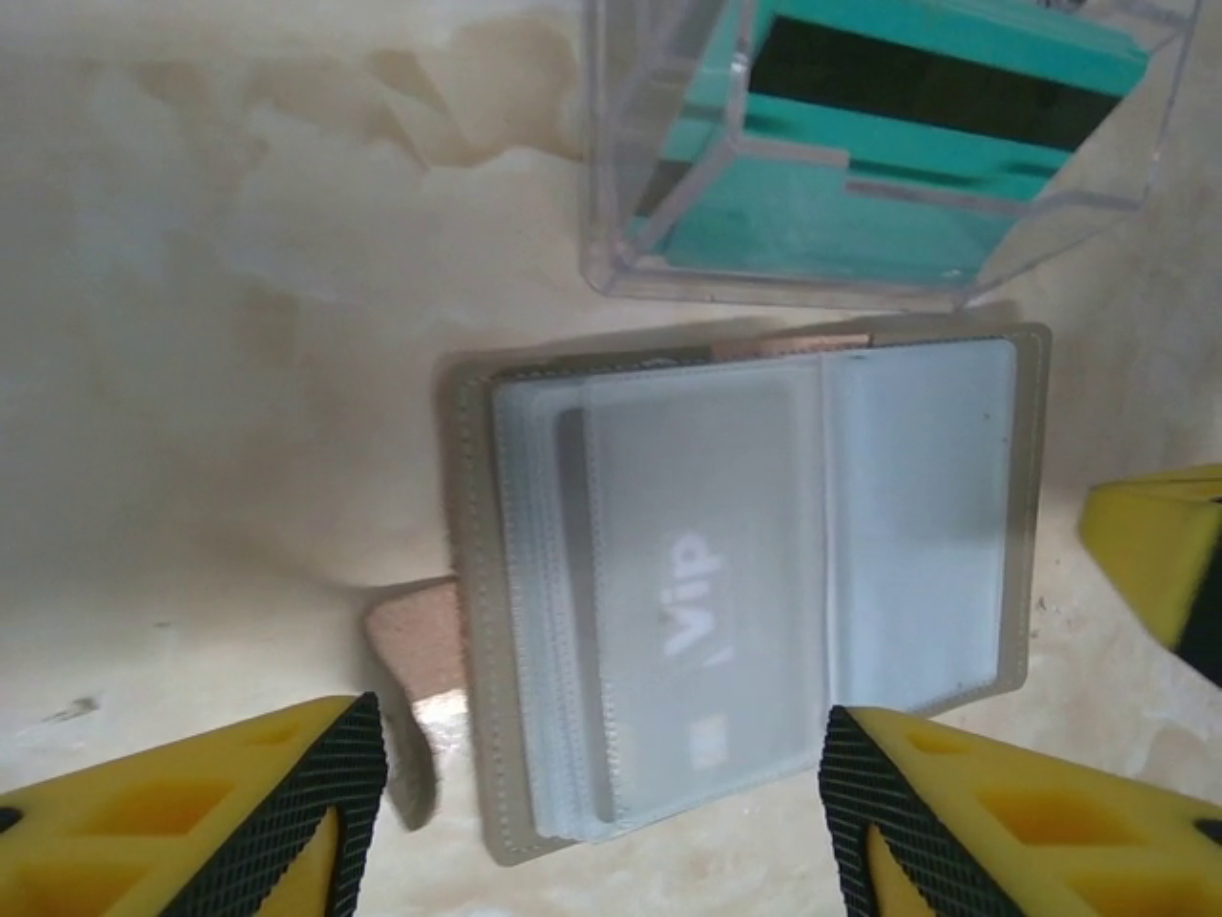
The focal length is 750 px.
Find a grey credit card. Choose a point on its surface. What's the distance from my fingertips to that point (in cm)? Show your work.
Where the fingertips would meet: at (604, 739), depth ~ 9.4 cm
Grey credit card: at (711, 644), depth ~ 16.2 cm
Ahead = object depth - fingertip depth = 16.2 - 9.4 = 6.8 cm
Right of the fingertips ~ 2.4 cm
Down from the fingertips ~ 0.5 cm
Distance = sqrt(ahead**2 + right**2 + down**2) = sqrt(6.8**2 + 2.4**2 + 0.5**2) = 7.2 cm
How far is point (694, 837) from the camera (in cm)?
17.8
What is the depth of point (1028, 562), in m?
0.22
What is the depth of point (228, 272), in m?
0.12
